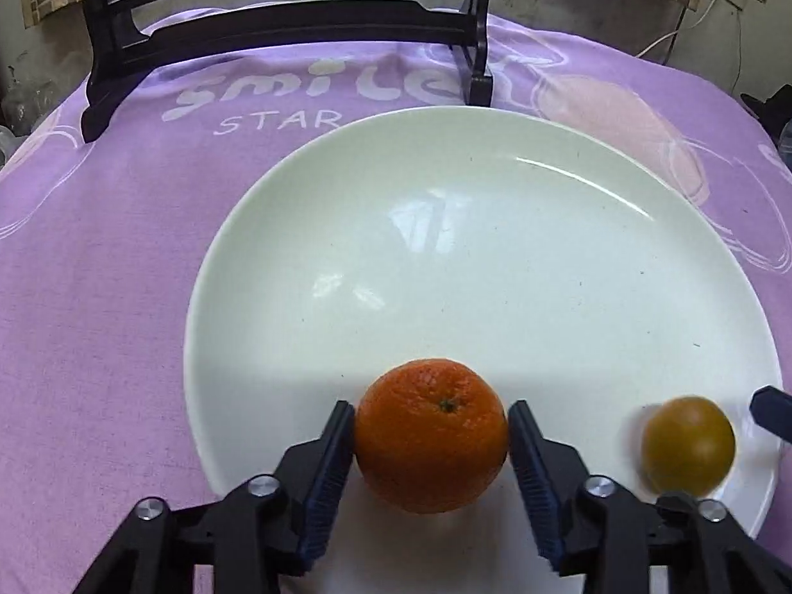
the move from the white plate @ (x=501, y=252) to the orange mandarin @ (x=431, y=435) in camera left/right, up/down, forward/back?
33 millimeters left, 59 millimeters down, 89 millimeters back
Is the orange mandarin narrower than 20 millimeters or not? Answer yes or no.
no
